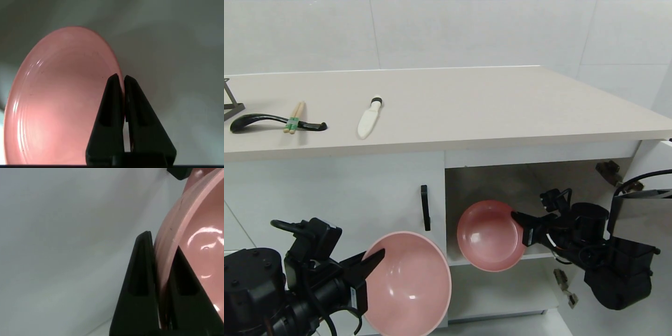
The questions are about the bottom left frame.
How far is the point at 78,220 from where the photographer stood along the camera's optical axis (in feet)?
0.623

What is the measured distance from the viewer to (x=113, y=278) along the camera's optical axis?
0.346 meters

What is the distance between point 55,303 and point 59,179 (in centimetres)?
20.4

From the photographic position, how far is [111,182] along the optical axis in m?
0.176

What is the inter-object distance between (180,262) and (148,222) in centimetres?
18.4

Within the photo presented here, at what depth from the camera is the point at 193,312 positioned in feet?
0.224

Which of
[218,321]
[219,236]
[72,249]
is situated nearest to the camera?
[218,321]

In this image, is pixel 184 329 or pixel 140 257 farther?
pixel 140 257

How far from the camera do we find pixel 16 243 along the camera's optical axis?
0.173m

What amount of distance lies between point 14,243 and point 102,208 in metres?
0.082

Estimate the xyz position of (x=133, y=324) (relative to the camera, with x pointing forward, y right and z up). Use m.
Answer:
(0.070, 0.008, -0.027)

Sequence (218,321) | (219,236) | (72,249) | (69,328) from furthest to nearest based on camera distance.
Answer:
(69,328) → (72,249) → (219,236) → (218,321)

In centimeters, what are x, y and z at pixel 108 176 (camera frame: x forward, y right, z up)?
(16.8, -0.2, 6.5)

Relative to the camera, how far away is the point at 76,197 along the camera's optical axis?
168 millimetres

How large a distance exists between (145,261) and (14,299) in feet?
0.628

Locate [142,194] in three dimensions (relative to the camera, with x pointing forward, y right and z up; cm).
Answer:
(21.2, 3.4, 6.5)

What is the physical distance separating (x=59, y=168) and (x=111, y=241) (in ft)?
0.406

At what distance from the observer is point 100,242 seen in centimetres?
24.0

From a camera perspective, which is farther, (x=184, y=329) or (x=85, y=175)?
(x=85, y=175)

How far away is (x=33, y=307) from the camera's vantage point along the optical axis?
27.0 centimetres

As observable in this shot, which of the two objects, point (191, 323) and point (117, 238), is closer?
point (191, 323)

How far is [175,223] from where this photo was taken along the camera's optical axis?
0.085 meters

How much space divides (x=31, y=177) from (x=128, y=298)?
0.107 m
